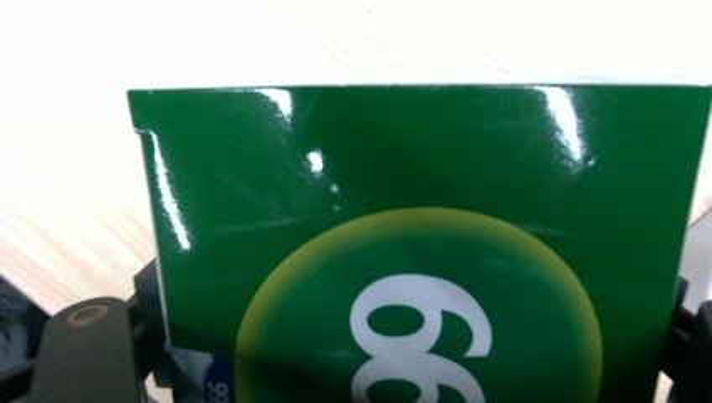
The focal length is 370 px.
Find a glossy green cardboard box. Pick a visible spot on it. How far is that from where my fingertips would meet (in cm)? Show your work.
Where the fingertips would meet: pixel (384, 222), depth ≈ 11.2 cm
Glossy green cardboard box: pixel (420, 244), depth ≈ 4.5 cm
Ahead = object depth − fingertip depth = 4.5 − 11.2 = -6.7 cm
Right of the fingertips ≈ -0.1 cm
Down from the fingertips ≈ -0.1 cm
Straight-line distance = √(ahead² + right² + down²) = √((-6.7)² + (-0.1)² + (-0.1)²) = 6.7 cm
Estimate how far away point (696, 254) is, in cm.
12.9
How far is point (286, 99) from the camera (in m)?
0.04
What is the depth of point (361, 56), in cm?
12.3
